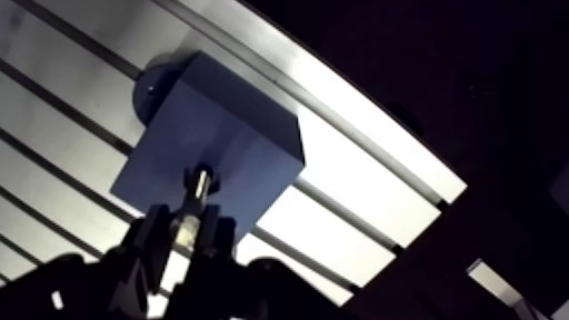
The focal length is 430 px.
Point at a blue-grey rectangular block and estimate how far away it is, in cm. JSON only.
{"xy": [221, 126], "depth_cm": 19.8}
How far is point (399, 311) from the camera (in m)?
1.653
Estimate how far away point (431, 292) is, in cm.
160.4
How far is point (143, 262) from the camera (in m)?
0.138
